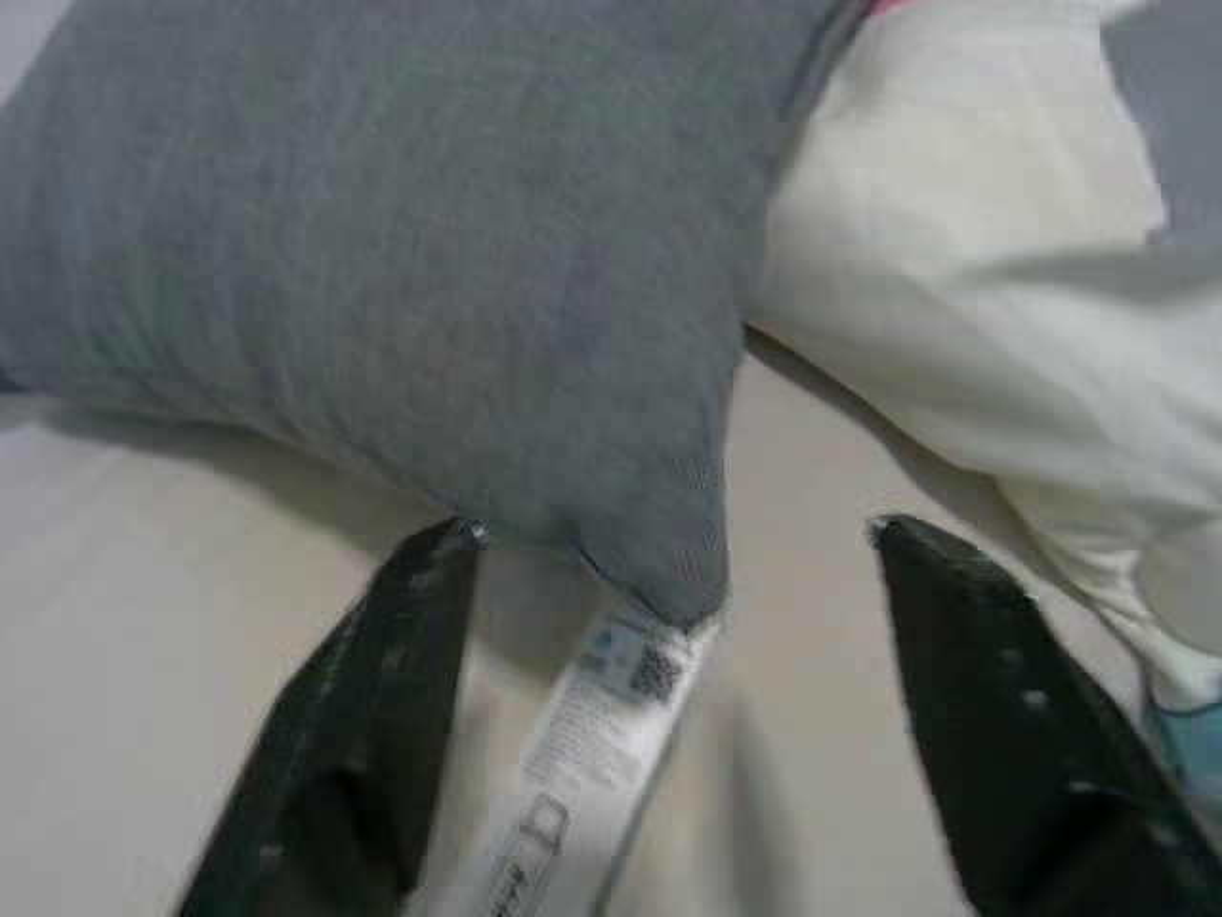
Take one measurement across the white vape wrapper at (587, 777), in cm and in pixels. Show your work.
True size ≈ 2.9 cm
Edge pixels: (532, 743), (639, 810)
Size in pixels = √((639 − 532)² + (810 − 743)²) = 126 px
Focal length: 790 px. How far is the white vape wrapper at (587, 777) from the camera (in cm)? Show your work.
Depth = focal length × true size / size in pixels = 790 × 2.9 / 126 = 18.2 cm
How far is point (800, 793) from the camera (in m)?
0.200
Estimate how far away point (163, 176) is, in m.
0.186
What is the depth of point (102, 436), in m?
0.305
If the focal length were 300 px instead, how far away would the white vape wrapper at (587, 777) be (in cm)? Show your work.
Depth = focal length × true size / size in pixels = 300 × 2.9 / 126 = 6.9 cm
